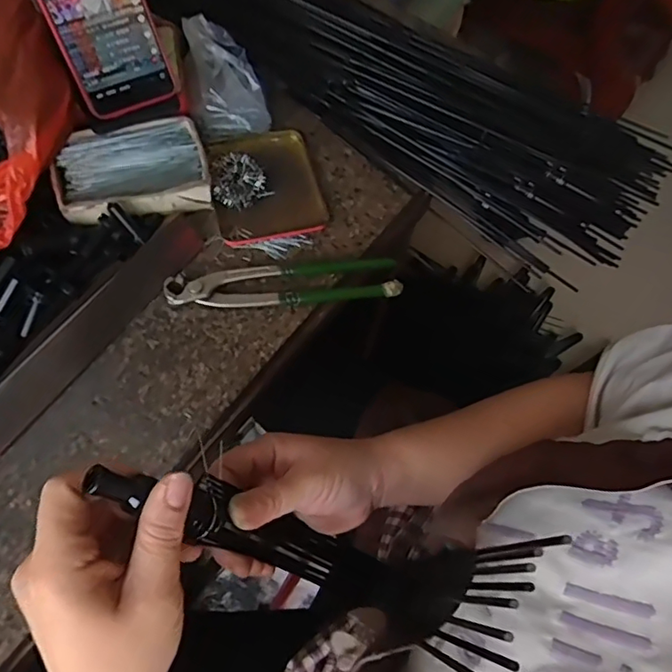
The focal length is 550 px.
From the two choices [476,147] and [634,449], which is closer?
[634,449]

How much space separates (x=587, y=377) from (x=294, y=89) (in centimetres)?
39.2

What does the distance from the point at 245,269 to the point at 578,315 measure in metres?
1.548

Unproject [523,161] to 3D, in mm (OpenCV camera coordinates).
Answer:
(174, -163, 509)

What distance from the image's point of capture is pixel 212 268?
0.486m

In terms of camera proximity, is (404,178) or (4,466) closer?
(4,466)

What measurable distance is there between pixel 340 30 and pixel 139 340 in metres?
0.369

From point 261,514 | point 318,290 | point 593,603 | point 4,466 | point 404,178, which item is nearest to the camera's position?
point 593,603

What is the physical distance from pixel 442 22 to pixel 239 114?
0.733 metres

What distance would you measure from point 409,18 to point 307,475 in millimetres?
566

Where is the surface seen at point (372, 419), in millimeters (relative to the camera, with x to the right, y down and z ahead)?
(40, 91, 598)

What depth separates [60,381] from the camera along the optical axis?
0.415 m

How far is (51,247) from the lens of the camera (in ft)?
1.449

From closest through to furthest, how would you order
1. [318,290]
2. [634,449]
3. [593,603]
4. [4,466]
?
1. [593,603]
2. [634,449]
3. [4,466]
4. [318,290]

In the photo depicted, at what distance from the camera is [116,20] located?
44.4 centimetres

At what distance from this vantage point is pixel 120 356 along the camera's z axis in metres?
0.441

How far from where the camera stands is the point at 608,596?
232 mm

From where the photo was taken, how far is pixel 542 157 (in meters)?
0.502

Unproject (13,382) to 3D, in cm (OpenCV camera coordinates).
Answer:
(-23.0, 3.3, 39.0)

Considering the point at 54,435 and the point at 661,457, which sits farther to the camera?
the point at 54,435

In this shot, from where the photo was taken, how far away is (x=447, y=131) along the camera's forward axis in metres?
0.525

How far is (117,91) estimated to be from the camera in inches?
18.11

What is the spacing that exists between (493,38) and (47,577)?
1.491 metres
